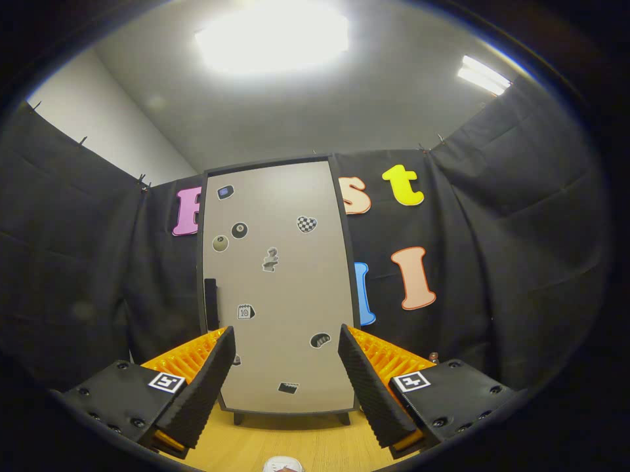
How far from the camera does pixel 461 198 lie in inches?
34.39

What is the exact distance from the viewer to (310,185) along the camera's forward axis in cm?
53.8

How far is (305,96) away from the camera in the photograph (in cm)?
152.6

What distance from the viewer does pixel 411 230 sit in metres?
0.94

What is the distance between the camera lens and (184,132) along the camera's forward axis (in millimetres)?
1714

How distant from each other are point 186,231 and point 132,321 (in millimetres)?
683

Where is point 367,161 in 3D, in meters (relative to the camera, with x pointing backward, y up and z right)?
(-1.082, 0.462, 0.293)

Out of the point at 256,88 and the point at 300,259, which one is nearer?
the point at 300,259

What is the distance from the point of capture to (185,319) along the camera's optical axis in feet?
2.84

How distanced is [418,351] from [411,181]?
3.089 feet

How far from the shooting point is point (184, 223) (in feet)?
3.30

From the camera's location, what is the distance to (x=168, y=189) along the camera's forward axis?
1136mm

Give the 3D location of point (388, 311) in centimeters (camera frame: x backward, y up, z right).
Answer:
(-84.7, -36.7, 32.6)

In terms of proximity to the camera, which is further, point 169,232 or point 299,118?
point 299,118

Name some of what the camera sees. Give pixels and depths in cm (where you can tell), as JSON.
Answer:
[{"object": "dark vertical handle", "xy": [209, 302], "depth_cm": 43.9}, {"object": "wooden floor", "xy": [293, 436]}, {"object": "shoe cabinet", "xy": [276, 288], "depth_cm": 46.4}]

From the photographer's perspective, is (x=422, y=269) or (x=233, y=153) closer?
(x=422, y=269)

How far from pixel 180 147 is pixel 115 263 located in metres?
1.79

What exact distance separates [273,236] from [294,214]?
79 millimetres
